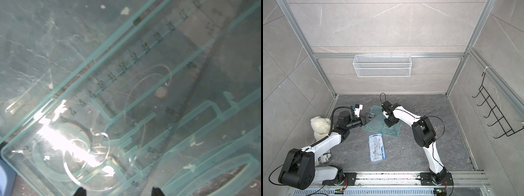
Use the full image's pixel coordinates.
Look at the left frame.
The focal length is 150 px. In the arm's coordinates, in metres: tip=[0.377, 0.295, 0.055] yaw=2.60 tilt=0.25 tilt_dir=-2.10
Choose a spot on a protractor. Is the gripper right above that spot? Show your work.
Protractor: at (90, 167)
Going straight down, the gripper lands at: (122, 158)
Gap right in the picture ~ -0.028 m
Gap up in the picture ~ -0.009 m
Picture right, in the arm's axes = (cos(yaw), sin(yaw)) = (cos(2.60), sin(2.60)) = (-0.857, 0.516)
Picture up, in the arm's axes = (-sin(yaw), cos(yaw)) = (-0.516, -0.857)
Move = gap right * picture right + gap up * picture up = -0.028 * (-0.857, 0.516) + (-0.009) * (-0.516, -0.857) = (0.029, -0.007) m
Goal = tip + move = (0.377, 0.295) + (0.029, -0.007) = (0.406, 0.288) m
Length of the move = sqrt(0.029**2 + (-0.007)**2) = 0.030 m
Lined up (within 0.02 m)? 0.030 >= 0.02, so no
